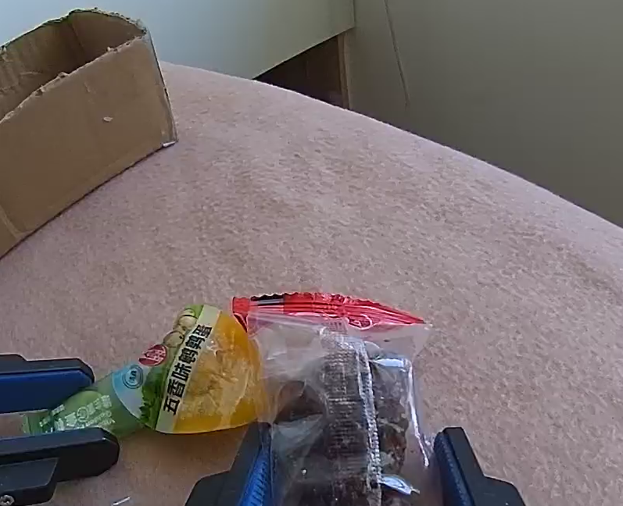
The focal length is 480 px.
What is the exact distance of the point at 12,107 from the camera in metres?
0.302

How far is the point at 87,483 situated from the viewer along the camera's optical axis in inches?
4.86

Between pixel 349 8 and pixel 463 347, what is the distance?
2.099 ft

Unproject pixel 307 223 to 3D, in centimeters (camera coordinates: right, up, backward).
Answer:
(-0.2, 1.1, -18.6)

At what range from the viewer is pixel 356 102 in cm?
75.5

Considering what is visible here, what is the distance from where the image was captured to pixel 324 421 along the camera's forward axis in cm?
9.7

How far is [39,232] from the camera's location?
8.35 inches

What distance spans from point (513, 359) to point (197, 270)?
11.6cm

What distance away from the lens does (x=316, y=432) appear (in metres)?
0.096

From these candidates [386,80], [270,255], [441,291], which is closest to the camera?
[441,291]

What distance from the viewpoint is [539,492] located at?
0.348 ft

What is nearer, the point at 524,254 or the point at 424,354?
the point at 424,354

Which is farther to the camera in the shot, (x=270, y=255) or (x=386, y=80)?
(x=386, y=80)

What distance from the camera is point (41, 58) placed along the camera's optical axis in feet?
0.990

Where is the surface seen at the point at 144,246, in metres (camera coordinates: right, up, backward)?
(-0.069, 0.004, -0.191)

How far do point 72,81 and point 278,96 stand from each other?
11.5 centimetres

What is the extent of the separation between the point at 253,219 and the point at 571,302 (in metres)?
0.123
